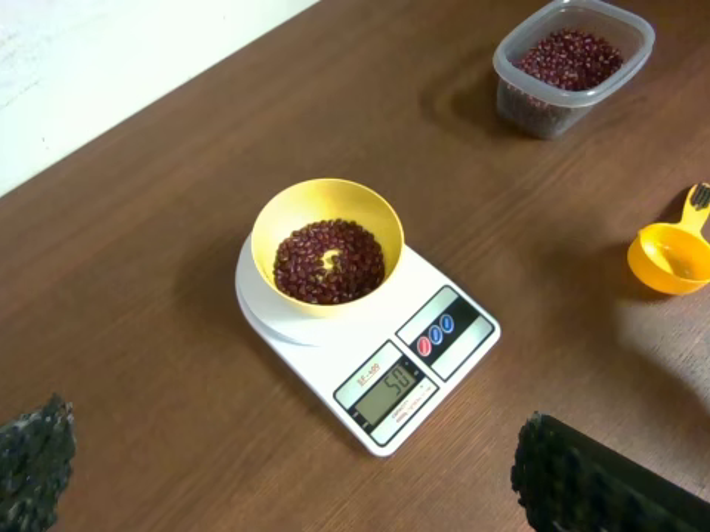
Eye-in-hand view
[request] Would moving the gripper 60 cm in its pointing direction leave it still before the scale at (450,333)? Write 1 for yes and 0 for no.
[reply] 0
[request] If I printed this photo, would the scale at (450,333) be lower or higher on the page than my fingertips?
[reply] higher
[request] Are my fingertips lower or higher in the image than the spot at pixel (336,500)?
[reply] higher
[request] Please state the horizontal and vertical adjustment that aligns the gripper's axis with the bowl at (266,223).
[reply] left: 3.0 cm, down: 7.1 cm
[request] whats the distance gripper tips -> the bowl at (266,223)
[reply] 31.3 cm
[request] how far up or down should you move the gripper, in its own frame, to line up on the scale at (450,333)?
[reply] down: 15.4 cm
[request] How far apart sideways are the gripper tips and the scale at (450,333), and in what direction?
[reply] right: 12.3 cm
